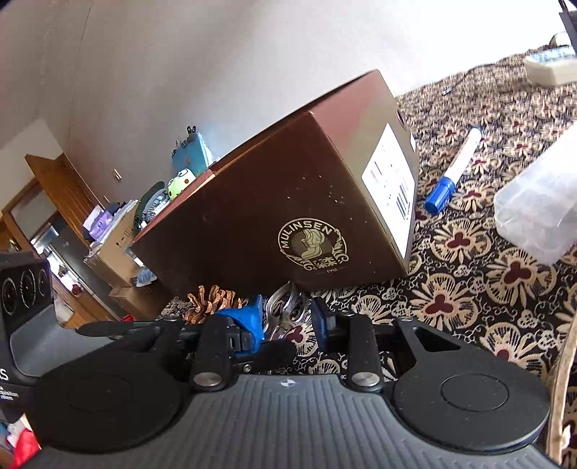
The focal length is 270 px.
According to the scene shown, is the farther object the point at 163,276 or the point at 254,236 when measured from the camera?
the point at 163,276

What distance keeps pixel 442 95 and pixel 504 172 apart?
34.5 cm

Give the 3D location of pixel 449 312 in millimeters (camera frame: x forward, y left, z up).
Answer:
(126, -89, -43)

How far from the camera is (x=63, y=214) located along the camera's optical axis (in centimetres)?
144.3

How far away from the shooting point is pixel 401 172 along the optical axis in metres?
0.197

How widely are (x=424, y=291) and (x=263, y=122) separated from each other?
0.829 metres

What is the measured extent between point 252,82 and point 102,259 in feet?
3.313

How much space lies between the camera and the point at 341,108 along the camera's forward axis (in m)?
0.144

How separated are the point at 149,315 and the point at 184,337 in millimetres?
1371

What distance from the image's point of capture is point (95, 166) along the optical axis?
1.699 m

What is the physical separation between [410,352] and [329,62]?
29.58 inches

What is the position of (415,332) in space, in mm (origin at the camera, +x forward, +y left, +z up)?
(78, -42, -32)

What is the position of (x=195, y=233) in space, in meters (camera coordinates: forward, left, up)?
(0.207, 0.075, 0.000)

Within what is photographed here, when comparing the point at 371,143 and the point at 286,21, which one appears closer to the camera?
the point at 371,143

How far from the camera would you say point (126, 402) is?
41mm

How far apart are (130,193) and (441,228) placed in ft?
6.386

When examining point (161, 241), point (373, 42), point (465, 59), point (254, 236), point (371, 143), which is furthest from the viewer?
point (373, 42)

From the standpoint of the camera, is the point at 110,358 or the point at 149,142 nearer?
the point at 110,358

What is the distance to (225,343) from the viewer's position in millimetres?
73

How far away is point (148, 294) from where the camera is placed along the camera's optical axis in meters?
1.187

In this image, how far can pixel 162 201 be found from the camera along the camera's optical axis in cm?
104.6

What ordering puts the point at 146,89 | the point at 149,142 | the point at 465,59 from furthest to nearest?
the point at 149,142 → the point at 146,89 → the point at 465,59

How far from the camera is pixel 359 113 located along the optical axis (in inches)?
6.36
